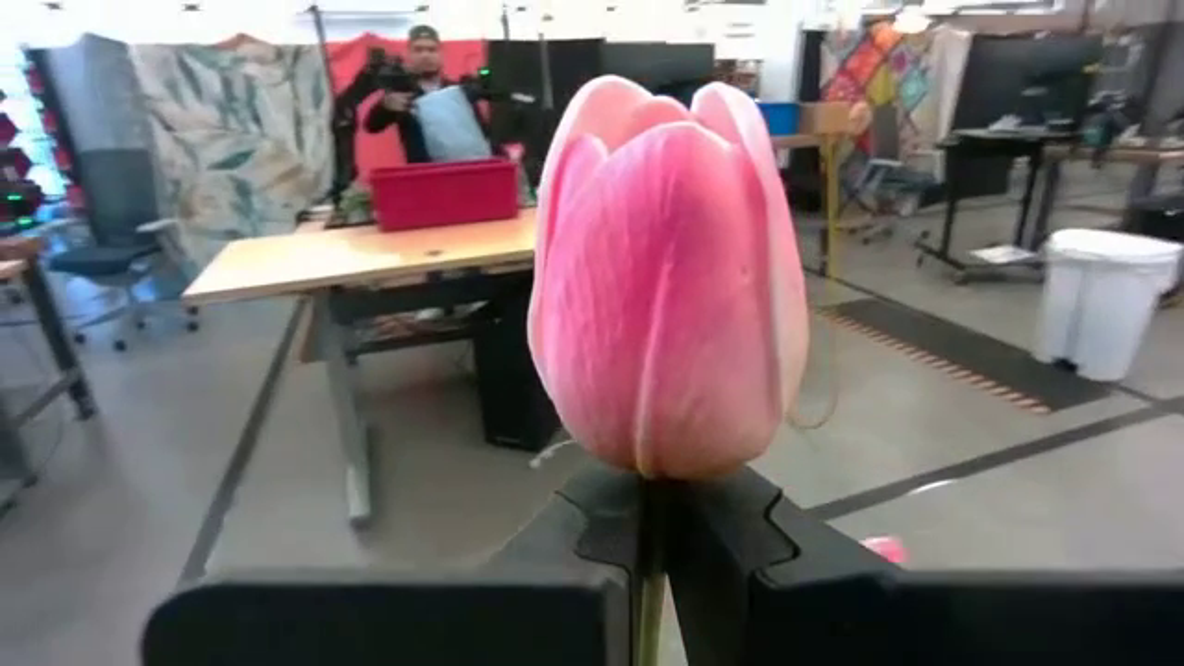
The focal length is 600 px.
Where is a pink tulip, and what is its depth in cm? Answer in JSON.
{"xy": [668, 298], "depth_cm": 7.4}
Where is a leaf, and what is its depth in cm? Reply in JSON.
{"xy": [235, 158], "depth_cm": 417.8}
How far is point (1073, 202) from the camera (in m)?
4.347
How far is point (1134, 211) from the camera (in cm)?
345.6
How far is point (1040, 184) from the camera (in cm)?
410.9
